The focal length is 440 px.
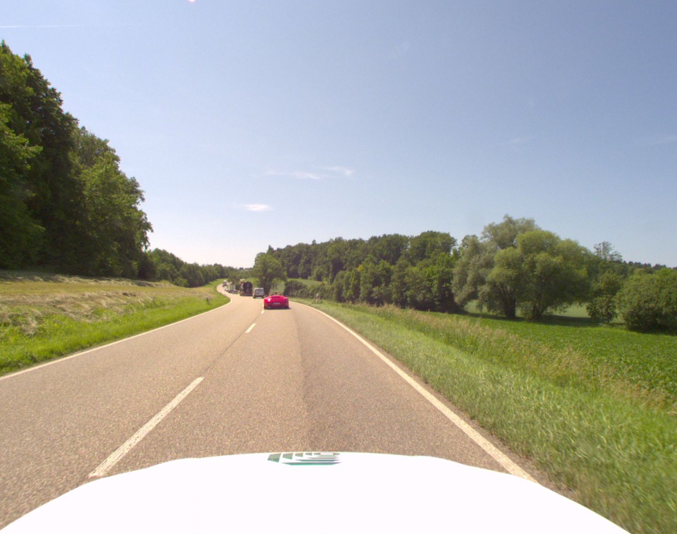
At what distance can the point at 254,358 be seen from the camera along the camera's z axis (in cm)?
947

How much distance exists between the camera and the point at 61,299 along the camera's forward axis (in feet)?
58.2

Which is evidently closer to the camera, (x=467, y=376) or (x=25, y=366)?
(x=467, y=376)

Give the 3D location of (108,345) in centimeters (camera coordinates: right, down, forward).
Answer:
(-667, 222, 1204)

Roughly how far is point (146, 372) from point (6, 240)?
94.8ft

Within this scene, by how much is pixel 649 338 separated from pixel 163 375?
77.0m

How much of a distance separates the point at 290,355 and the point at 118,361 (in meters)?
3.72

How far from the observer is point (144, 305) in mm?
26073

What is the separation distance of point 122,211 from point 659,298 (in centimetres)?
8503

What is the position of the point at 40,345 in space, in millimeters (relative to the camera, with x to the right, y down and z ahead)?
(-7654, 1971, 10536)

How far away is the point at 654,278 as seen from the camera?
273 ft

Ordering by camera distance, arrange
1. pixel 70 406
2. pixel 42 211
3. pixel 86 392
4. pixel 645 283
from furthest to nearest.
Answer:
1. pixel 645 283
2. pixel 42 211
3. pixel 86 392
4. pixel 70 406

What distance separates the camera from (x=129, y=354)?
10.2 metres

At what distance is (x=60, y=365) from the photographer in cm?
870

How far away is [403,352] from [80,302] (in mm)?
16124

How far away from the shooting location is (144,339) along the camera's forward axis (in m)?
13.4

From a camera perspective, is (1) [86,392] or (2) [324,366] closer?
(1) [86,392]

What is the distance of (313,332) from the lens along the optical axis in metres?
14.9

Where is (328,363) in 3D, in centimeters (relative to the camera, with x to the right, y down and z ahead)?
(-27, 189, 877)

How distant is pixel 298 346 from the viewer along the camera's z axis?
11.4m

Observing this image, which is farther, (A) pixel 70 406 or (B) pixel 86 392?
(B) pixel 86 392

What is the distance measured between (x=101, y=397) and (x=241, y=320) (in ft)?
48.2

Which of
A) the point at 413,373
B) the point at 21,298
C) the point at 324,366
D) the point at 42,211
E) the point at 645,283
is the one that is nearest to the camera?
the point at 413,373
